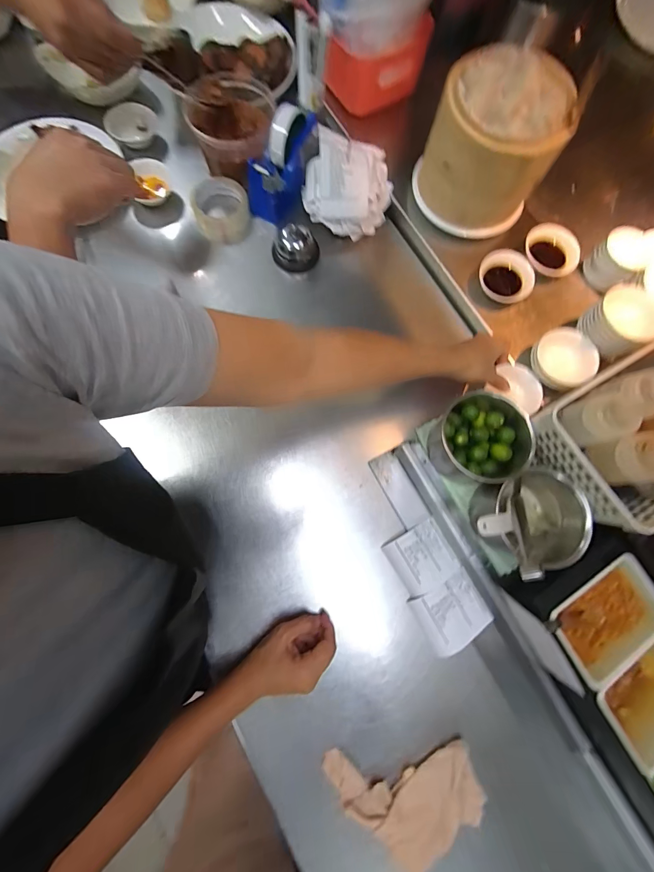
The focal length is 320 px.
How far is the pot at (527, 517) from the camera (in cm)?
40.1
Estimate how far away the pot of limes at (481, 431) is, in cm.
44.8
